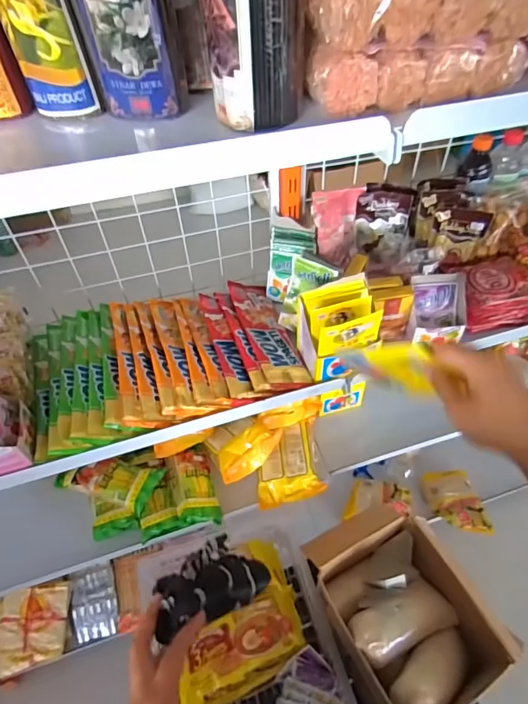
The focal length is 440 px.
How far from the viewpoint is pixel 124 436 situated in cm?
64.6

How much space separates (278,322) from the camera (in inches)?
31.01

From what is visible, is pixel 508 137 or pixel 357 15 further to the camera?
pixel 508 137

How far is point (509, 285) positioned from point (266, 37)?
57.6 centimetres

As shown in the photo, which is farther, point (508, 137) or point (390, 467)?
point (390, 467)

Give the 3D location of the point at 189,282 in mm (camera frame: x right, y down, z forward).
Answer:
(-140, -131, 844)

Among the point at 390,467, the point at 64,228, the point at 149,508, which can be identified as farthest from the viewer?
the point at 390,467

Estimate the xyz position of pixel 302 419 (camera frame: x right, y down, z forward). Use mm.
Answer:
(87, 149, 971)

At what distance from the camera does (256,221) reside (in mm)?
798

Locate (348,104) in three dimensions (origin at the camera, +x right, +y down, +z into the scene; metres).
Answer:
(0.080, -0.234, 0.413)

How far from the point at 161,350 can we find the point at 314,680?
0.65 m

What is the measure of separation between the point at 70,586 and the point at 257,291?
0.93 meters

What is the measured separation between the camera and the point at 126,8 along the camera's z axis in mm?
363

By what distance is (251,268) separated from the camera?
33.99 inches

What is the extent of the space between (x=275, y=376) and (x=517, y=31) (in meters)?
0.49

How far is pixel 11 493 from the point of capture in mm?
998

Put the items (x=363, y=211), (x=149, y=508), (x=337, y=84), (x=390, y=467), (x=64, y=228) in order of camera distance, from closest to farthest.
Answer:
1. (x=337, y=84)
2. (x=64, y=228)
3. (x=363, y=211)
4. (x=149, y=508)
5. (x=390, y=467)

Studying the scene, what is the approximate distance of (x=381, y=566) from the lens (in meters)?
0.84

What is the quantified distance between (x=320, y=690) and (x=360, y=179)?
3.086ft

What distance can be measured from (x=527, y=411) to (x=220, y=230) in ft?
1.95

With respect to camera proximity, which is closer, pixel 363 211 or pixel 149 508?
pixel 363 211

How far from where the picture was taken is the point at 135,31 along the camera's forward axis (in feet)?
1.23

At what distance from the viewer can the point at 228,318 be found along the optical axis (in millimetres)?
770
